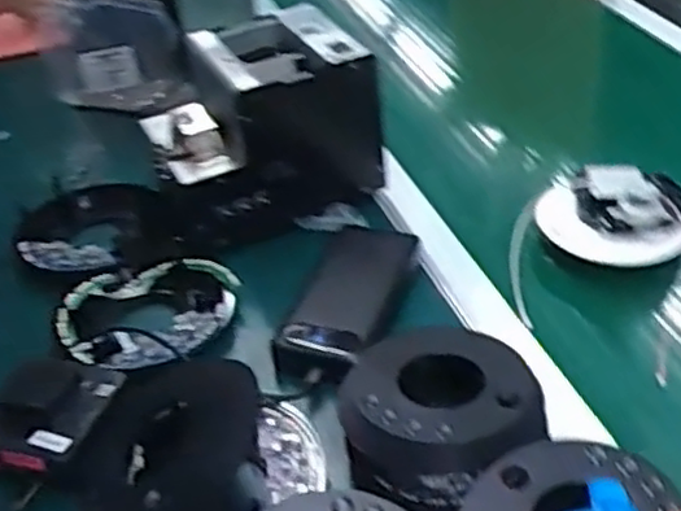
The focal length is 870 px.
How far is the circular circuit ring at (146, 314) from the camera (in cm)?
65.3
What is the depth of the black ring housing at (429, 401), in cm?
55.5
